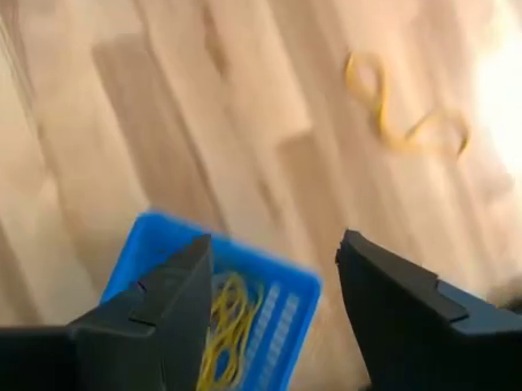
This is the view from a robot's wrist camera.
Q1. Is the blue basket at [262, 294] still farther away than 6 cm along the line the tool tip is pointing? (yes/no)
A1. Yes.

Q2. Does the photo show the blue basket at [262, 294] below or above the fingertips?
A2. Below.

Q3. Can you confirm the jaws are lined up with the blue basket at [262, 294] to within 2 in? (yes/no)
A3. No.

